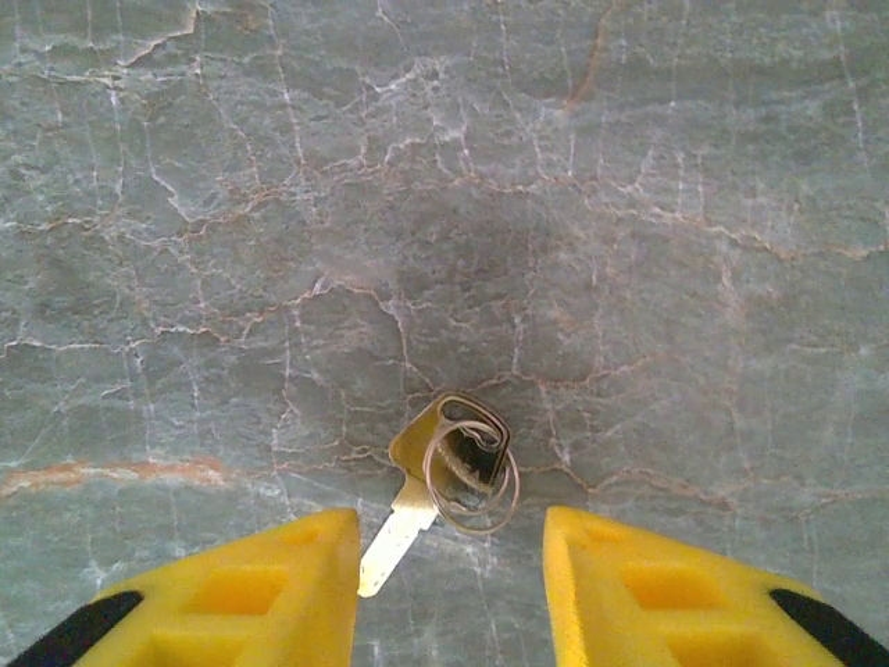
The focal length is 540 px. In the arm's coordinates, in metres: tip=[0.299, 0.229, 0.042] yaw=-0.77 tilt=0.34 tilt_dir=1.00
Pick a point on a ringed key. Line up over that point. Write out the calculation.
Ringed key: pixel (452, 455)
Going straight down, the gripper lands at: (459, 477)
Offset right in the picture ~ -0.002 m
Offset up in the picture ~ 0.005 m
Picture right, in the arm's axes = (cos(yaw), sin(yaw)) = (cos(-0.77), sin(-0.77)) = (0.718, -0.696)
Picture up, in the arm's axes = (-sin(yaw), cos(yaw)) = (0.696, 0.718)
Move = offset right * picture right + offset up * picture up = -0.002 * (0.718, -0.696) + 0.005 * (0.696, 0.718) = (0.002, 0.005) m
New position = tip + move = (0.299, 0.229) + (0.002, 0.005) = (0.301, 0.234) m
Distance to move = sqrt(0.002**2 + 0.005**2) = 0.005 m
Lined up before moving (within 0.02 m)? 0.005 < 0.02, so yes
